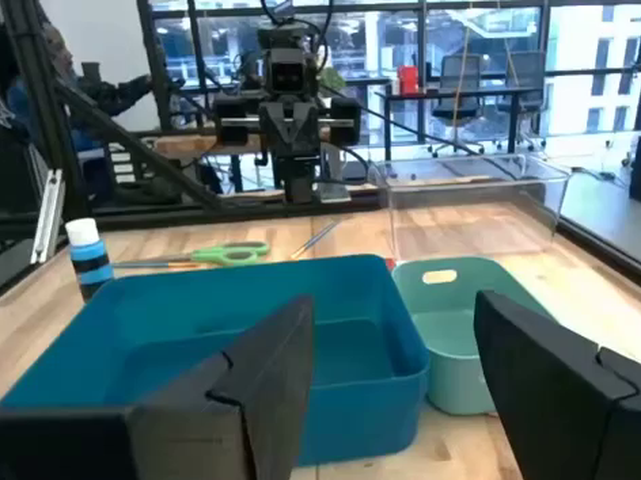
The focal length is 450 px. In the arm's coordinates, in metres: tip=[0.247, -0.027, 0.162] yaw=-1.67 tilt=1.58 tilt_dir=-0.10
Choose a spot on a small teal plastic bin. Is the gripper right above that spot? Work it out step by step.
Small teal plastic bin: at (156, 320)
Where the gripper would land: below the image
Error right in the image ≈ -0.214 m
Error up in the image ≈ 0.267 m
Image right, in the arm's axes = (cos(yaw), sin(yaw)) = (cos(-1.67), sin(-1.67)) = (-0.099, -0.995)
Image up, in the arm's axes = (-sin(yaw), cos(yaw)) = (0.995, -0.099)
Move = error right × image right + error up × image up = -0.214 × (-0.099, -0.995) + 0.267 × (0.995, -0.099) = (0.287, 0.186) m
Goal = tip + move = (0.247, -0.027) + (0.287, 0.186) = (0.534, 0.159) m
Length of the move = √(0.287² + 0.186²) = 0.342 m
Lined up (within 0.02 m)? 0.342 ≥ 0.02, so no
